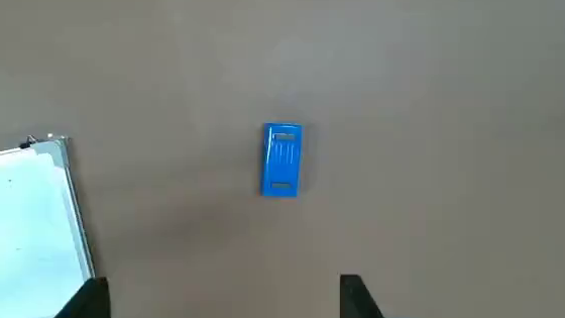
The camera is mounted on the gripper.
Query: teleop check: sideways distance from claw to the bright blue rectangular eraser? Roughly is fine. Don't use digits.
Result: Fifty-five millimetres to the right.
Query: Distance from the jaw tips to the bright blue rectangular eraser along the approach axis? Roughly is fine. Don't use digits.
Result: Four hundred eleven millimetres.
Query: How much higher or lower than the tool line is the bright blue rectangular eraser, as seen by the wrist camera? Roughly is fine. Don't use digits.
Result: Ten millimetres up.
